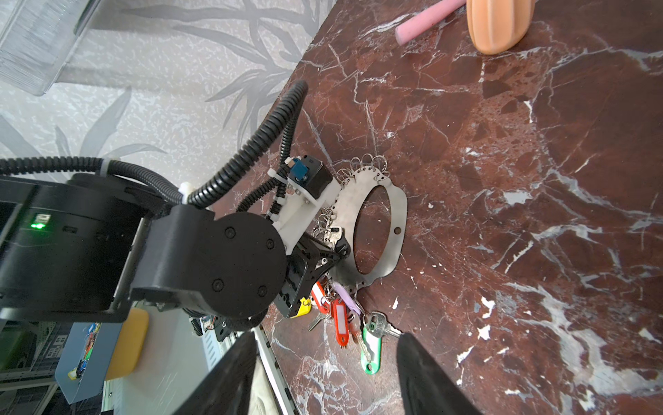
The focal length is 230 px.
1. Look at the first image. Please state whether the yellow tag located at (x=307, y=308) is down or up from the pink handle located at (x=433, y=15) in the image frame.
down
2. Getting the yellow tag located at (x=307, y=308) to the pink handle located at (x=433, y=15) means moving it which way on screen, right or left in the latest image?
right
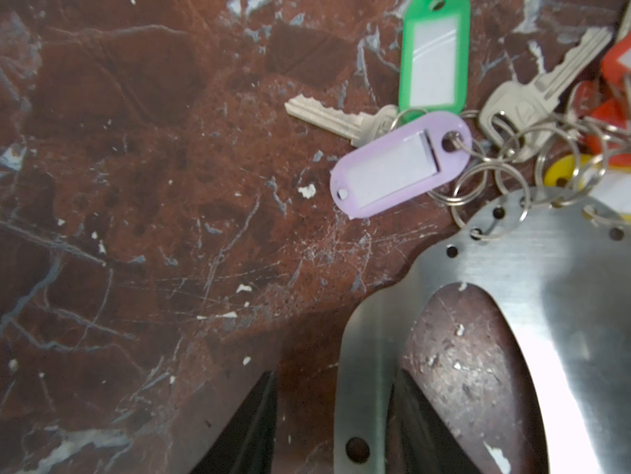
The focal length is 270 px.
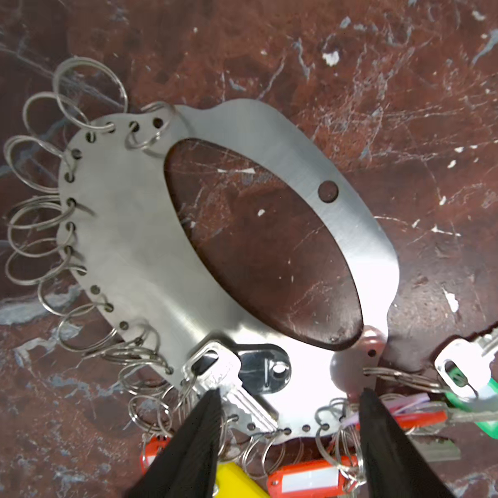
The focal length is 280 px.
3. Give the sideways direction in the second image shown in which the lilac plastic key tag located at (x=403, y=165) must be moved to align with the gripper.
left
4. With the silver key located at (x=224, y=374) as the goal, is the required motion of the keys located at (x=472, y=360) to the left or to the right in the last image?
left
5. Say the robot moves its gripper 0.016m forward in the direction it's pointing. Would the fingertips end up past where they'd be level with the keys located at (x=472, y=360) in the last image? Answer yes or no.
No.
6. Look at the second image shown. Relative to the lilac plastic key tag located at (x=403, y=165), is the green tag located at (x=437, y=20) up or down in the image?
up
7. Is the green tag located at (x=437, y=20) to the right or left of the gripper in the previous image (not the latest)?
right
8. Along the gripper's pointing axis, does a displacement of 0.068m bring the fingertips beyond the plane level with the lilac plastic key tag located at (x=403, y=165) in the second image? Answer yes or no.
Yes.
